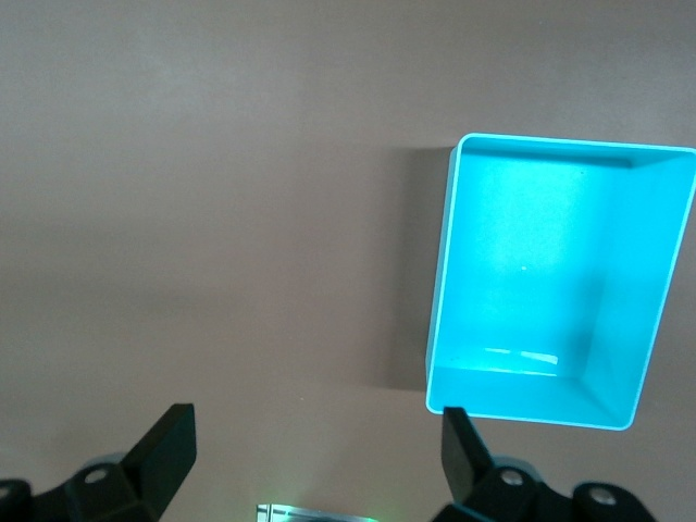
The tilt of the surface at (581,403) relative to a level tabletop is 90 degrees.
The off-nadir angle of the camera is 14 degrees.
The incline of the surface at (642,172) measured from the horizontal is 90 degrees.
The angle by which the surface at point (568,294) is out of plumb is 89 degrees.
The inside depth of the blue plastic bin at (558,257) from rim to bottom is 103 mm.
